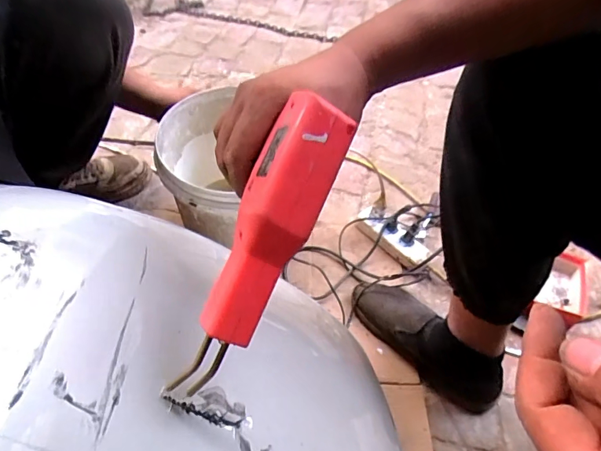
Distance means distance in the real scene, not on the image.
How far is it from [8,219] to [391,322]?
57.7cm

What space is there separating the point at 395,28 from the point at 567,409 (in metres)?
0.280

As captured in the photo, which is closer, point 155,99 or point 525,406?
point 525,406

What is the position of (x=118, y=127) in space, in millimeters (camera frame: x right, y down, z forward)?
(-470, -253, 1086)

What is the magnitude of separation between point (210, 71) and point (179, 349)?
3.758ft

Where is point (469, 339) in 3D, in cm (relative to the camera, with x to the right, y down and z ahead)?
(24.3, 16.4, 60.4)

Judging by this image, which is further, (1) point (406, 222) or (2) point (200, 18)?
(2) point (200, 18)

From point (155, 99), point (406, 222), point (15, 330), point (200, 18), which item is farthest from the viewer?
point (200, 18)

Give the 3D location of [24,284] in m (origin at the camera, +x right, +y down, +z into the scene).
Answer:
(-0.169, 0.036, 0.258)

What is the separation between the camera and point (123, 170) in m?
0.886

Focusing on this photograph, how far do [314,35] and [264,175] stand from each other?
138.0 cm

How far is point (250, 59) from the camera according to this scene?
1.383 metres

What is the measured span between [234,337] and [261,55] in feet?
4.310

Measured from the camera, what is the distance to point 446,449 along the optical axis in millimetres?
642

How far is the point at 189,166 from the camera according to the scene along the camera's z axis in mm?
762

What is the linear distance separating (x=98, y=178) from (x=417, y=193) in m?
0.711

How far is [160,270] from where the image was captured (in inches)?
13.70

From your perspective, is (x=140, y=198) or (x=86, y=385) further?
(x=140, y=198)

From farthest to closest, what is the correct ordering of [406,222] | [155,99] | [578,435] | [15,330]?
[406,222] > [155,99] > [15,330] > [578,435]

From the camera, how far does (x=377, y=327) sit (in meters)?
0.731

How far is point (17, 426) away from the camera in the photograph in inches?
8.08

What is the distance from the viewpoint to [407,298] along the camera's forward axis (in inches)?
30.03

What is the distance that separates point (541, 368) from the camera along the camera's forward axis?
0.618 feet
